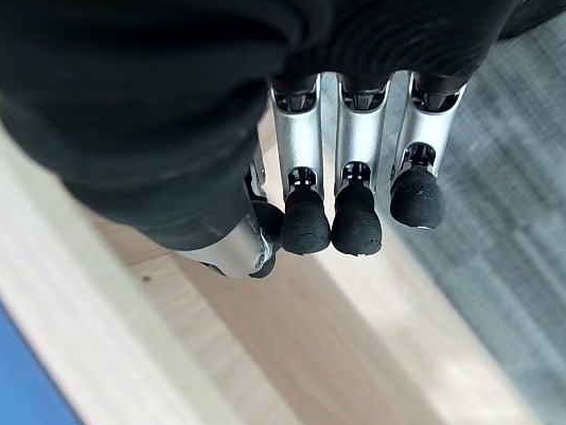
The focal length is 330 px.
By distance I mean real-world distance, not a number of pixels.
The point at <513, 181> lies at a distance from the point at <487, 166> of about 4 cm.
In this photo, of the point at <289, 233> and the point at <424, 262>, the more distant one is the point at <424, 262>.
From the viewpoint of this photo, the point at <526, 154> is 50 cm away.
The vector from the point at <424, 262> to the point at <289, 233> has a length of 49 cm.
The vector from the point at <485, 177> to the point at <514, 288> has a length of 18 cm.
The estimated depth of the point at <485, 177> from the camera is 52 cm.
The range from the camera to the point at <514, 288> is 53 cm.
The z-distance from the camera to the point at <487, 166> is 52 cm.
